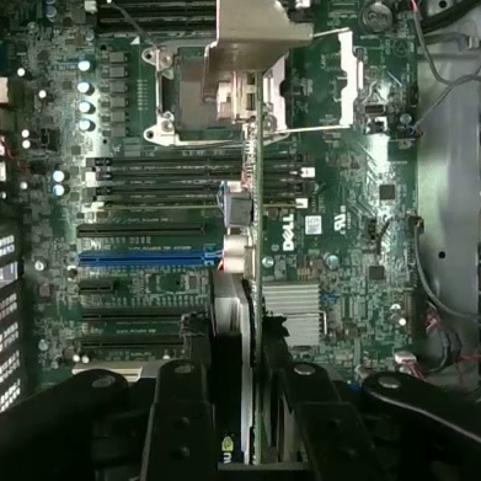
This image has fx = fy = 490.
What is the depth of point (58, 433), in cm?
8.6
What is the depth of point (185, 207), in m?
0.345
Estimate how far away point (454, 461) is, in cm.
8.6
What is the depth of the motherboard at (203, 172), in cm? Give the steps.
Actual size: about 28.5 cm
Endpoints: (15, 177), (415, 168)
Apparent size = sqrt((415 - 15)^2 + (177 - 168)^2) = 400 px
Depth = focal length * actual size / apparent size = 490 * 28.5 / 400 = 34.9 cm
